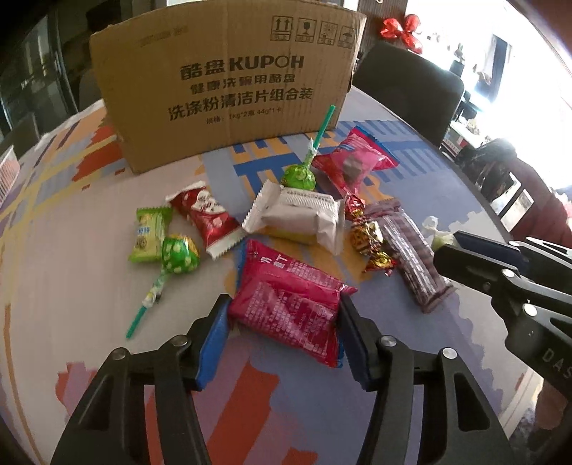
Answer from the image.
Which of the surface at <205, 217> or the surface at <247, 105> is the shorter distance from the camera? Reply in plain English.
Of the surface at <205, 217> and the surface at <247, 105>, the camera is closer to the surface at <205, 217>.
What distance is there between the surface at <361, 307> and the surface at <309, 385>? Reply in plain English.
The distance from the surface at <361, 307> to the surface at <309, 385> is 2.3 inches.
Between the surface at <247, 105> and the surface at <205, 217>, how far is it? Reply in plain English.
distance from the surface at <205, 217> to the surface at <247, 105> is roughly 4.5 inches
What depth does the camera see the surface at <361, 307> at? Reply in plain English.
The camera sees the surface at <361, 307> at a depth of 5.1 inches.
